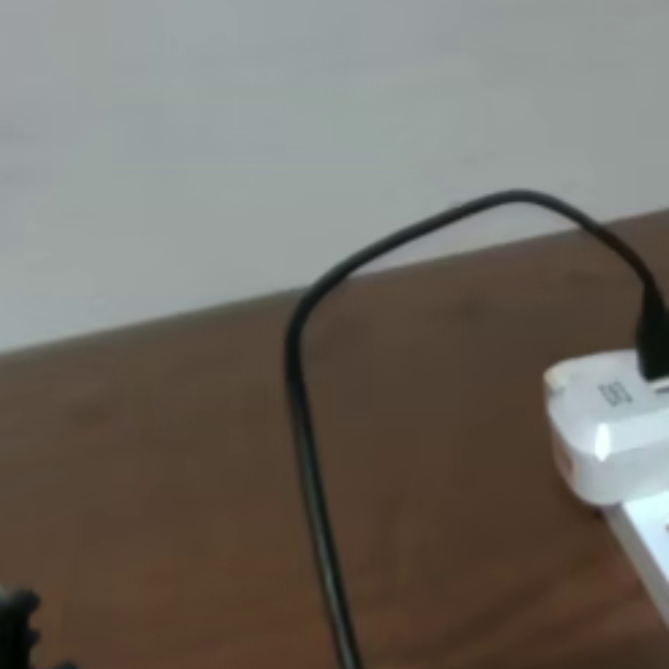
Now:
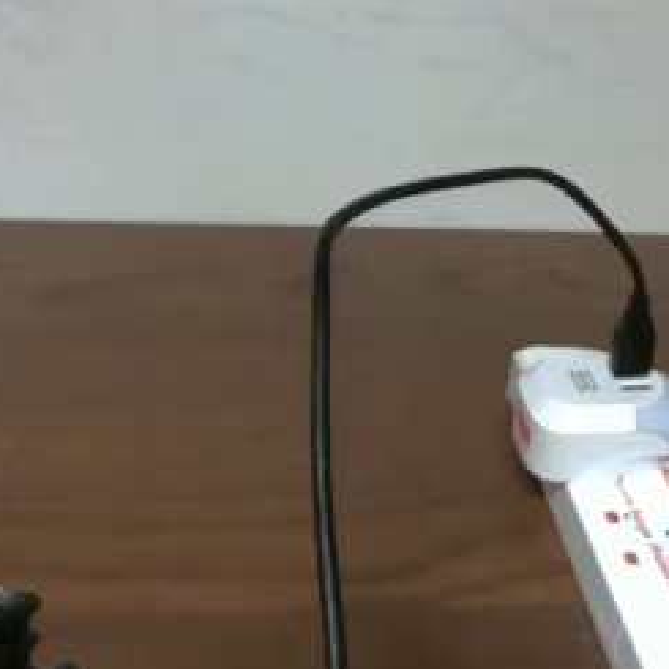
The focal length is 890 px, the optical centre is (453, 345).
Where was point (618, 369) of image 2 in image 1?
[648, 373]
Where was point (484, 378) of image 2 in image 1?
[524, 402]
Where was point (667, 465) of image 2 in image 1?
out of view
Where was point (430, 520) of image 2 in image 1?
[492, 568]
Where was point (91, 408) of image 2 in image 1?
[138, 522]
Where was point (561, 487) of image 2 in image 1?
[617, 508]
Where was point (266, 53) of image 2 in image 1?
[240, 125]
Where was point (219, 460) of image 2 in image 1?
[271, 549]
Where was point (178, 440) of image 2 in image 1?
[228, 538]
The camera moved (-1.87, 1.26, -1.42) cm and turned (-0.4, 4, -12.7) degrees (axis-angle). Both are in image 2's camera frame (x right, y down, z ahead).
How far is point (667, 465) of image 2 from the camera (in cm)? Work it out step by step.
Match in image 1: out of view, so can't triangulate
Depth by eye: about 36.5 cm
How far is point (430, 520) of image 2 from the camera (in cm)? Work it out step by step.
Match in image 1: (492, 568)
Lens distortion: small
Without the rotation = (492, 568) rotated by (0.4, -4, 12.7) degrees = (381, 558)
Parallax in x = 381 - 430 = -49 px
Pixels from centre = 381 - 453 = -72 px
Depth = (focal length * move right - pixels from centre * move ahead) / parallax = (890 * (-1.87) - (-72) * (-1.42)) / (-49) = (-1664.3 - 102.24) / (-49) = -1766.54 / (-49) = 36.1 cm
